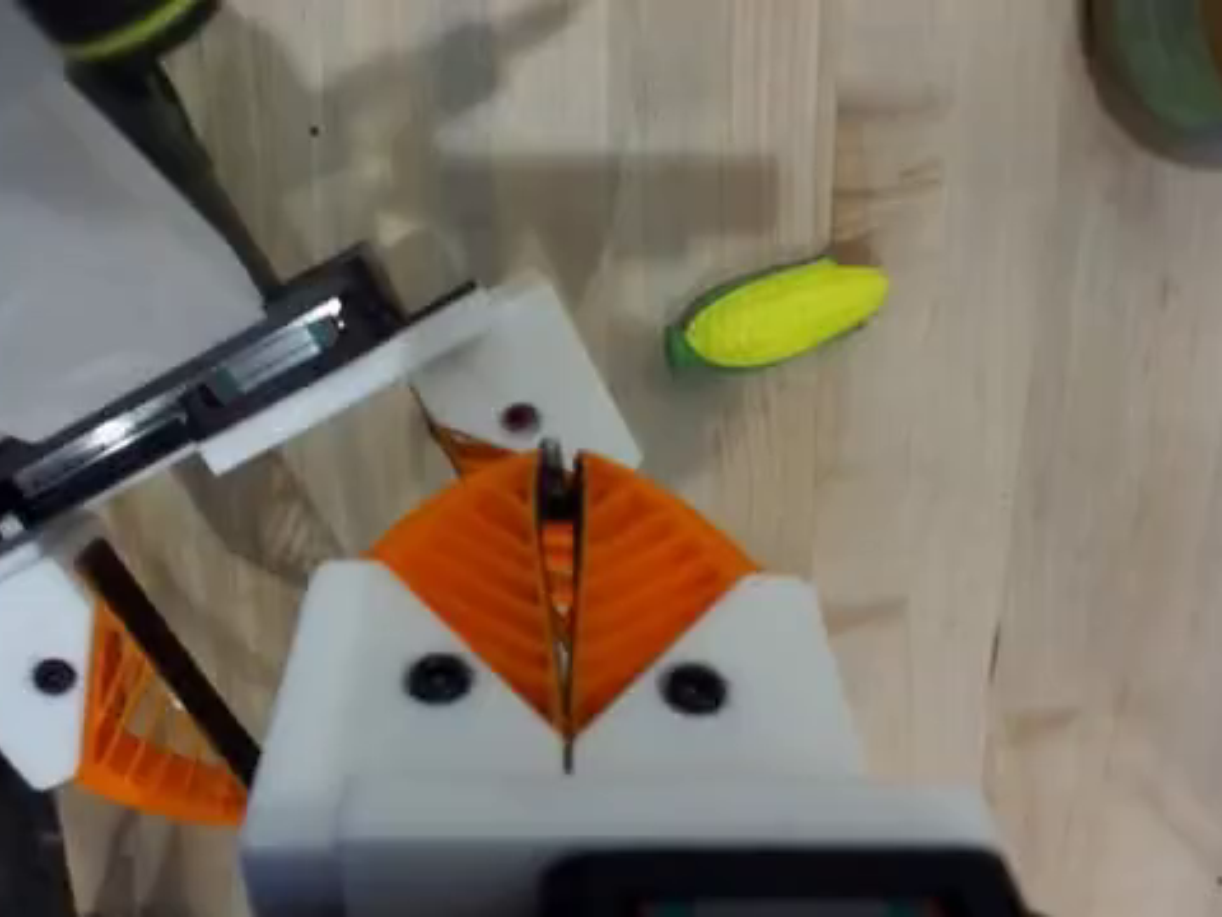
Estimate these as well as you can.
Is it the bucket located at (1210, 62) or the white holder located at (512, 385) that's closer to the camera? Answer in JSON. Answer: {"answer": "white holder"}
Does the yellow vegetable located at (782, 312) fit in 65mm of space side to side? Answer in JSON. Answer: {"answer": true}
Tell me the actual length of the yellow vegetable located at (782, 312). I need it in mm. Answer in JSON. Answer: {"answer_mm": 92}
Give an estimate of the distance between the bucket located at (1210, 62) and the white holder located at (512, 385). I need it in mm. Answer in JSON. Answer: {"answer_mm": 266}
